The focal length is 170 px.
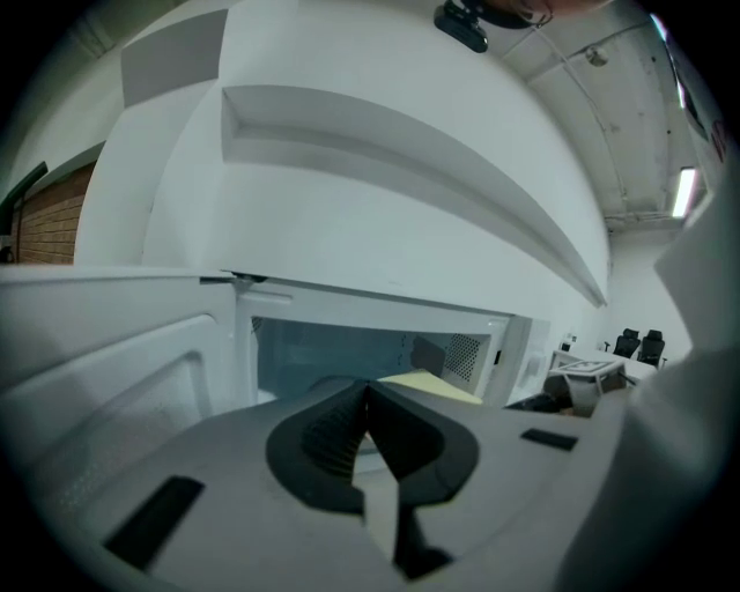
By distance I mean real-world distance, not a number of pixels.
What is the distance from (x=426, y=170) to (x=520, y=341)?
612mm

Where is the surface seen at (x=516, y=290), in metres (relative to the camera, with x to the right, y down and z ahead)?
(0.727, -0.028, 0.717)

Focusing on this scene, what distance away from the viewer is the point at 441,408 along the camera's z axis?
0.221 feet

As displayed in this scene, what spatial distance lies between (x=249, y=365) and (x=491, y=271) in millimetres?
832

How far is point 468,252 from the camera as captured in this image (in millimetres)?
605

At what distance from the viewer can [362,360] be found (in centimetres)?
41.9

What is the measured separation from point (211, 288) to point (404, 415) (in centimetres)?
12.3

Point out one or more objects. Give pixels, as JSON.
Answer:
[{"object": "yellow food", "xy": [421, 386]}]

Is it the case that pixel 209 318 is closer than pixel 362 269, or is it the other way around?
pixel 209 318

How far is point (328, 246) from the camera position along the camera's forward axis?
1.530 ft

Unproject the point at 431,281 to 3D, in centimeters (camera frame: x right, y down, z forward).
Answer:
(20.9, -5.0, 56.6)

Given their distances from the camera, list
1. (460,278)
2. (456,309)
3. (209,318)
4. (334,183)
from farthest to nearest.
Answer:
(460,278) > (334,183) > (456,309) > (209,318)

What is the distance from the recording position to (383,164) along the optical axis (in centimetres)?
48.7

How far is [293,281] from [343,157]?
0.528 meters

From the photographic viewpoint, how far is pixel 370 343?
16.78 inches

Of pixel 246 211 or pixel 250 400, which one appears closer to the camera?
pixel 250 400

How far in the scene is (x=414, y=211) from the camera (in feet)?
1.737

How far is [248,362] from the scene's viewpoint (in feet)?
0.418
